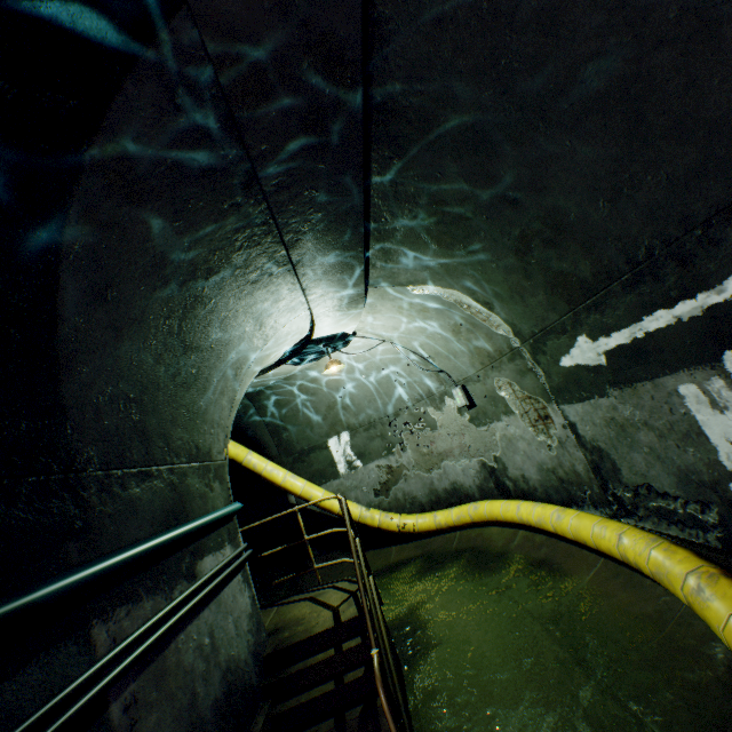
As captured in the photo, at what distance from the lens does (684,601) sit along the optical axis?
3.11m

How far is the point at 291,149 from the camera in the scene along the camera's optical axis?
2.50 m

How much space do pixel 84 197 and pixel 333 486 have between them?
8341 mm

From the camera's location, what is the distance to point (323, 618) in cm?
451

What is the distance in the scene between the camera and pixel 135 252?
2.45 metres

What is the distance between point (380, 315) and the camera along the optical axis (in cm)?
644

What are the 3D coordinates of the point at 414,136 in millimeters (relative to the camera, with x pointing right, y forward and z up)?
(373, 2811, 1761)

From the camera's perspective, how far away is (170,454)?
3518 millimetres

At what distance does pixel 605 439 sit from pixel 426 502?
5084 millimetres

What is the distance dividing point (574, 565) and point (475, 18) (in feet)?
19.2

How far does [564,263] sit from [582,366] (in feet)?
4.29

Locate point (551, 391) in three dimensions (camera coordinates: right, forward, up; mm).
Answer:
(2531, 4984, -350)

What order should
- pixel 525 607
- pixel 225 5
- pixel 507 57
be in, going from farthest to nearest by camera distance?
pixel 525 607 → pixel 507 57 → pixel 225 5

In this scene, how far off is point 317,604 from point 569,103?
19.6 ft

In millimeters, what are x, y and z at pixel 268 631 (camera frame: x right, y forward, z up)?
(-1273, 4766, -3463)

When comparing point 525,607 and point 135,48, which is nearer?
point 135,48

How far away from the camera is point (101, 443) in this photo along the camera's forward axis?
260cm

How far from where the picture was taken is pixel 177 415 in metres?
3.63

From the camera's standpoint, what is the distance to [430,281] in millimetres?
5109

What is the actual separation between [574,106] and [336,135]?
5.06 feet

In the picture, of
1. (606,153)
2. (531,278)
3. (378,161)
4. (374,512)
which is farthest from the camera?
(374,512)

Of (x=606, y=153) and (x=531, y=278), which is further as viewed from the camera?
(x=531, y=278)
